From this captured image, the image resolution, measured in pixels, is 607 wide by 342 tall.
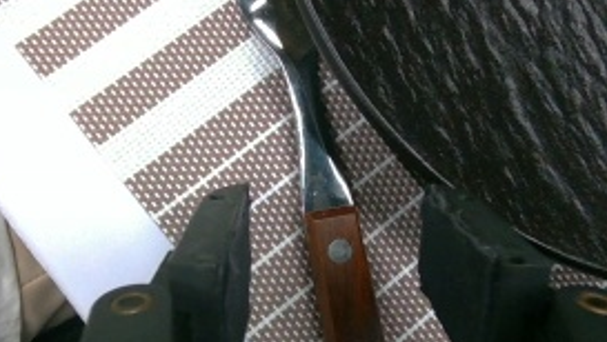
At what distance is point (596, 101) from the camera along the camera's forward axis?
124 millimetres

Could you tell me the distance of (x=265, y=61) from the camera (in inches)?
5.05

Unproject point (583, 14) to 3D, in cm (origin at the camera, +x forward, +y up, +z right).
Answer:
(12.9, 4.1, 7.4)

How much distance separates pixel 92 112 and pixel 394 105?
0.07 meters

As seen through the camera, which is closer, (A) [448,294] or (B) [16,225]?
(A) [448,294]

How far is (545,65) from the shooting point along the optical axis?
0.12 metres

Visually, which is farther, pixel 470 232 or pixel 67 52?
pixel 67 52

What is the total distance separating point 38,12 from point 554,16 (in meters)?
0.13

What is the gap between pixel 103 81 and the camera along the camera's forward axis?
124mm

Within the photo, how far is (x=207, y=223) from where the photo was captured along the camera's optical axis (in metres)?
0.08

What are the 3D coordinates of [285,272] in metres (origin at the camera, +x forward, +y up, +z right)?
(0.123, -0.026, -0.005)

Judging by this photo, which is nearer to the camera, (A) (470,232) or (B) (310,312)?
(A) (470,232)

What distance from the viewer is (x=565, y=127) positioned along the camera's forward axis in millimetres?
120

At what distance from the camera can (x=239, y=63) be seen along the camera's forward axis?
12.7 cm

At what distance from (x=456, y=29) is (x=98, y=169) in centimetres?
9.6

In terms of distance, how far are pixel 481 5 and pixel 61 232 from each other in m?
0.12

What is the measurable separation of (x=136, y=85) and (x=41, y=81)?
24 millimetres

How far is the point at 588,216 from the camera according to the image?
112mm

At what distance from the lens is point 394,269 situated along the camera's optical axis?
0.12 m

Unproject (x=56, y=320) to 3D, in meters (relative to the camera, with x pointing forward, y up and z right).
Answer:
(0.263, -0.084, -0.138)

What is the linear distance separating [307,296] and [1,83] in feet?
0.31
